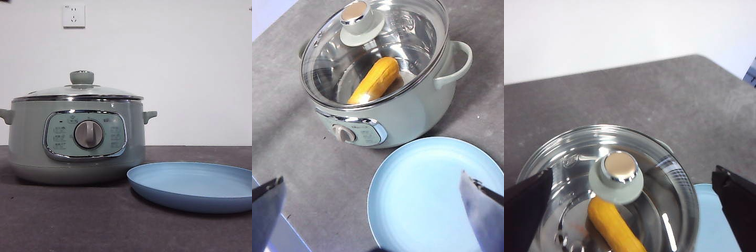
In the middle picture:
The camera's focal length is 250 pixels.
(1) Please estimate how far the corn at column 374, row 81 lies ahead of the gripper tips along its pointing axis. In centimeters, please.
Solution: It's 31.1 centimeters.
